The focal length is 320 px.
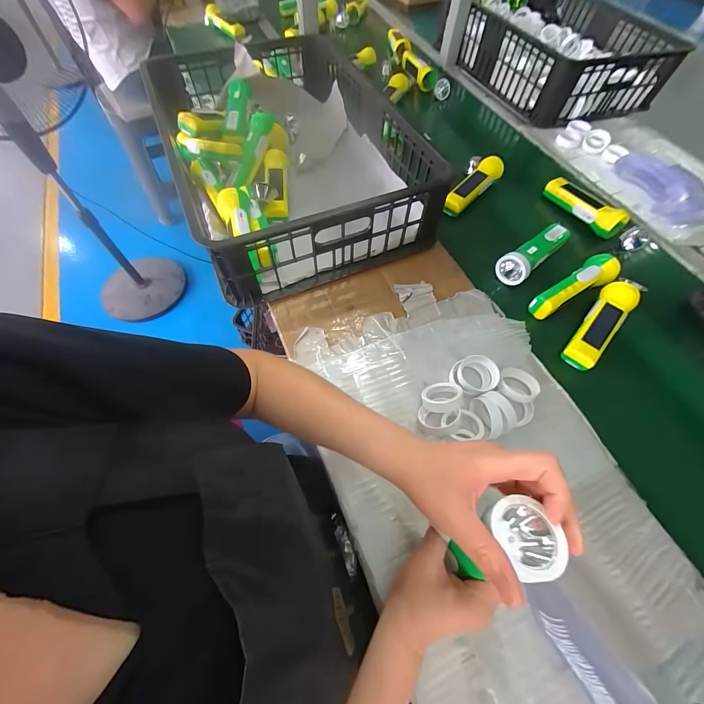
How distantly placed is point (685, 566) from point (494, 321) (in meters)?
0.357

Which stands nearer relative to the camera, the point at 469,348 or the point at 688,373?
the point at 469,348

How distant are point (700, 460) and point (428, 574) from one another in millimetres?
552

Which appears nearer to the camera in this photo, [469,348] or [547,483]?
[547,483]

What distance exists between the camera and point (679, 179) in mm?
654

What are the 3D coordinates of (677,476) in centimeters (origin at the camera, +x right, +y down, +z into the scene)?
(54.5, 20.9, 52.9)

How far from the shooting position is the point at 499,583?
19.4 centimetres

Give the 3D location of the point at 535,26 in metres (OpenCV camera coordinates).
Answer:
(0.622, -1.100, 1.070)

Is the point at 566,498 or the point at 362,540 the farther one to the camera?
the point at 362,540

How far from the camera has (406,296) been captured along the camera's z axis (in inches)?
20.77

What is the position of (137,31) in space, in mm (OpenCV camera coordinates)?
(-772, -1156, 1140)

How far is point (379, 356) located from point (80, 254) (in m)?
1.929

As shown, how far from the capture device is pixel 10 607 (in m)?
0.132

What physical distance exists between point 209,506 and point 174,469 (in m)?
0.033

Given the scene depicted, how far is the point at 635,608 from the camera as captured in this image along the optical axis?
332 mm

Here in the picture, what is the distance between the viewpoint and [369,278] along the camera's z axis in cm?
54.7

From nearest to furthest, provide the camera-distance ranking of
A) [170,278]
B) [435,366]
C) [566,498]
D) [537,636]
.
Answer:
1. [566,498]
2. [537,636]
3. [435,366]
4. [170,278]

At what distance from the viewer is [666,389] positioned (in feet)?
1.798

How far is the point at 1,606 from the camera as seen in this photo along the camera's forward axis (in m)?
0.131

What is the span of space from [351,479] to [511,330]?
334 millimetres

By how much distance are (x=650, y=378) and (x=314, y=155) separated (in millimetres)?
820

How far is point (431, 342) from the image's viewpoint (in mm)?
487

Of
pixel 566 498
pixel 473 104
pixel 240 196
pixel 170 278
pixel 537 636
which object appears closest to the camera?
pixel 566 498
